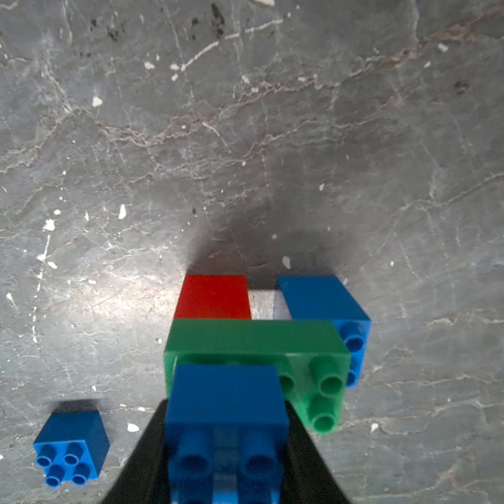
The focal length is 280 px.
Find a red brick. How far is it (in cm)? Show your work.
Pixel: (213, 296)
Endpoints: (179, 297), (248, 297)
Span in the image = 248 − 179 = 69 px
True span ≈ 3.2 cm
Distance from the camera = focal length × true span / span in the image = 280 × 3.2 / 69 = 13.0 cm
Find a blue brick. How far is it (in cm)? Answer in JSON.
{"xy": [226, 387], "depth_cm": 8.1}
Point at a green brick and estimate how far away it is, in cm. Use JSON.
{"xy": [253, 337], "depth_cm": 9.8}
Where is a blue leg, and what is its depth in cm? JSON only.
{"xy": [318, 298], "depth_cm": 13.2}
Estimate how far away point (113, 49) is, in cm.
11.5
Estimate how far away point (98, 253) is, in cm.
14.5
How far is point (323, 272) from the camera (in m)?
0.15
